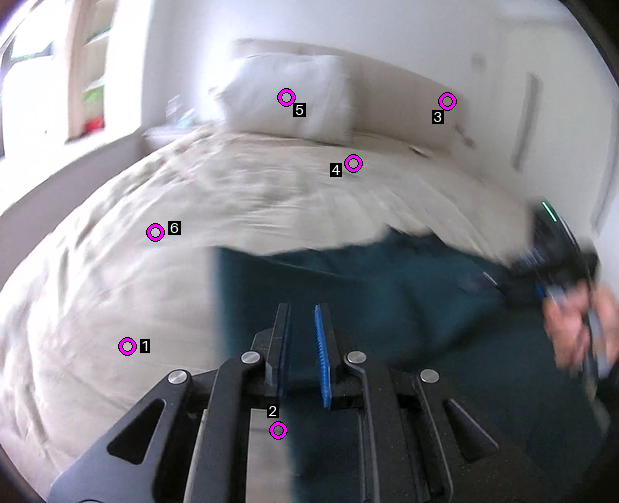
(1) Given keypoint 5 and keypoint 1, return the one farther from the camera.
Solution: Keypoint 5.
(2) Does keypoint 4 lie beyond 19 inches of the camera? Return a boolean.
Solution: True
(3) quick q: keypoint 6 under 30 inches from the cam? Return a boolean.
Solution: True
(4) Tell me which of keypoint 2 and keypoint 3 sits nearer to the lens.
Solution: Keypoint 2.
